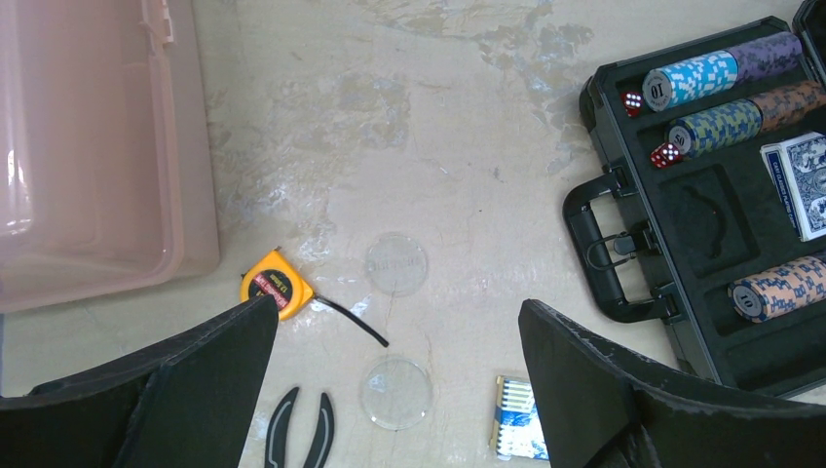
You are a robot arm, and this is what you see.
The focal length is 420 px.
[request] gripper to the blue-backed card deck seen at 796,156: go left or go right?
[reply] It's right for the blue-backed card deck seen at 796,156.
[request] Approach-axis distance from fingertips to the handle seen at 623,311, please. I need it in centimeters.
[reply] Estimated 13 centimeters.
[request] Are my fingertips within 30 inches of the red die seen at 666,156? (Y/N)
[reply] Y
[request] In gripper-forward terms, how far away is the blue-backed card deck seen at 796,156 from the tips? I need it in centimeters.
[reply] I'd say 22 centimeters.
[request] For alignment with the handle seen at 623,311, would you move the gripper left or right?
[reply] Easy: right.
